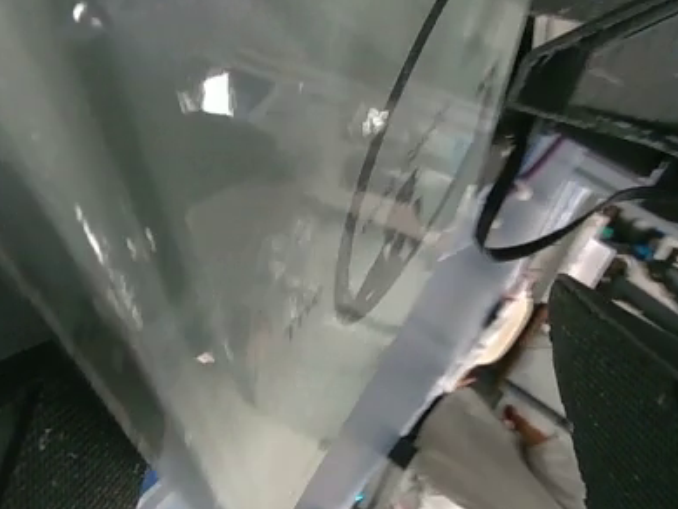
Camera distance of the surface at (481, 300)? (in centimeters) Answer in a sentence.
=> In this image, the depth of the surface at (481, 300) is roughly 67.5 cm.
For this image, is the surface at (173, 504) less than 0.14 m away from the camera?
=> No.
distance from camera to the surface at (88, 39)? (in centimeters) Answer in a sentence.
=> The surface at (88, 39) lies at roughly 8.7 cm from the camera.
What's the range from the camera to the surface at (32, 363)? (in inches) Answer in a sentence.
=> The distance between the lens and the surface at (32, 363) is 4.0 in.
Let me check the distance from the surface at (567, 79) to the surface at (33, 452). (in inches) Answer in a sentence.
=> The surface at (567, 79) and the surface at (33, 452) sit about 4.4 in from each other.
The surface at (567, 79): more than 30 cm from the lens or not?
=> No.
